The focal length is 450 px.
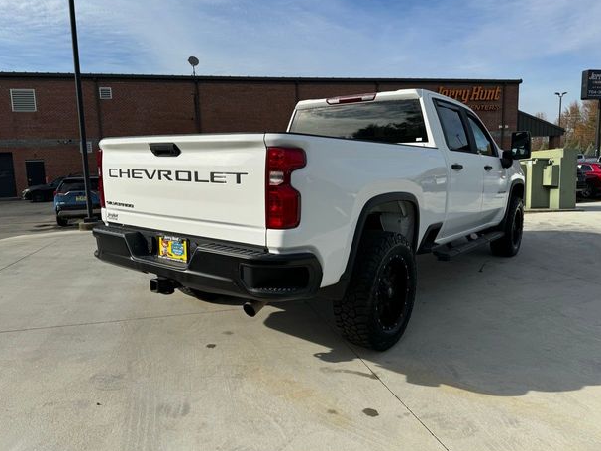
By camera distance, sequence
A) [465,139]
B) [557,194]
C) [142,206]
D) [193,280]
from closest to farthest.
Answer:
[193,280] → [142,206] → [465,139] → [557,194]

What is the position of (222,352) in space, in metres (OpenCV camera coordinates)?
(-0.61, 0.99, 3.51)

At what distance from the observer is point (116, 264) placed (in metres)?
3.59

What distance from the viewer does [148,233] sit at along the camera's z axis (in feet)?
11.1

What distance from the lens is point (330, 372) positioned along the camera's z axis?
318cm

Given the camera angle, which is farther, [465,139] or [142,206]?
[465,139]

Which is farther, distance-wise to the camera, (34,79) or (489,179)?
(34,79)

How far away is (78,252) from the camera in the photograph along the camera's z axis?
754cm

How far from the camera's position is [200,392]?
290 centimetres

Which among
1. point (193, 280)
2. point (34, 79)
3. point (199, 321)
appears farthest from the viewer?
point (34, 79)

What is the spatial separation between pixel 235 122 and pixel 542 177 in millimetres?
19742

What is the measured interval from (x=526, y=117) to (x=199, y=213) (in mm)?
37668

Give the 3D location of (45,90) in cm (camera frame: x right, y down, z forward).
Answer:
(-1473, -777, 2575)

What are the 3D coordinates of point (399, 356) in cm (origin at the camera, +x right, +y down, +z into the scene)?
(75, 99, 344)

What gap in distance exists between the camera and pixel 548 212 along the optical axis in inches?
469

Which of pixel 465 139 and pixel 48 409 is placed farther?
pixel 465 139

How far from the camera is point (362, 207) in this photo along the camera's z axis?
10.3ft

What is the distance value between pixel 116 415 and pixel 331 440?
1265mm

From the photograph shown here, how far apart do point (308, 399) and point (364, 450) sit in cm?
57

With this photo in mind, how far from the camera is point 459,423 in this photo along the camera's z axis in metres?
2.57

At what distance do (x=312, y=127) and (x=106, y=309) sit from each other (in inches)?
114

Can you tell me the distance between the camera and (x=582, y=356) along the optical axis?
3.41m

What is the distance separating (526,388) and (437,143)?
7.44 ft
